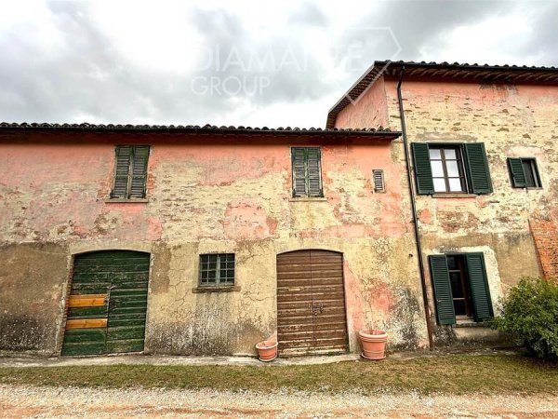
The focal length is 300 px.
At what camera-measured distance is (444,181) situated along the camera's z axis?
27.4 feet

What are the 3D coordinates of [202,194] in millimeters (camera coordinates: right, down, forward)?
(-1995, -407, 8044)

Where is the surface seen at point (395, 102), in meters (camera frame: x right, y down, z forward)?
(3.59, -3.26, 8.77)

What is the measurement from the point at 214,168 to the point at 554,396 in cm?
851

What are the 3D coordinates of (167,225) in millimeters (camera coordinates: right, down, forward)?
(-2804, 416, 7849)

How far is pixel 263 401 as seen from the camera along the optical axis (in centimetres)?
479

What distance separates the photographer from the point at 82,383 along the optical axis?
559 cm

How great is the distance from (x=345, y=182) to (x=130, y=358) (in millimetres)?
6708

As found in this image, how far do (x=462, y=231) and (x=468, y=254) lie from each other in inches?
25.6

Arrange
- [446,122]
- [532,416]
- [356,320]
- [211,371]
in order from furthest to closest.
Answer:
[446,122], [356,320], [211,371], [532,416]

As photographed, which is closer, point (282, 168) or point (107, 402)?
point (107, 402)

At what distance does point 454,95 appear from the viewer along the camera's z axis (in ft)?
29.0

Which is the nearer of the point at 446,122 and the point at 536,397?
the point at 536,397

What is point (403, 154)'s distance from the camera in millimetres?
8351

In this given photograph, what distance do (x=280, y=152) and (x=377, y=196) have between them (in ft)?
9.79

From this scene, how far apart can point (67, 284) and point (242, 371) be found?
4.80 meters

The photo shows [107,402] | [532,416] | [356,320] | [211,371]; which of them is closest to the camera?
[532,416]

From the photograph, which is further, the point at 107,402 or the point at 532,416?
the point at 107,402

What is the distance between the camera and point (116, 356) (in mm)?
7175

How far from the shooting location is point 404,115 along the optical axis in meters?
8.61

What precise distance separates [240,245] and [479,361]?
20.1 ft

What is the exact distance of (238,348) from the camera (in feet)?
23.5

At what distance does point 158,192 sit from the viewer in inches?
318
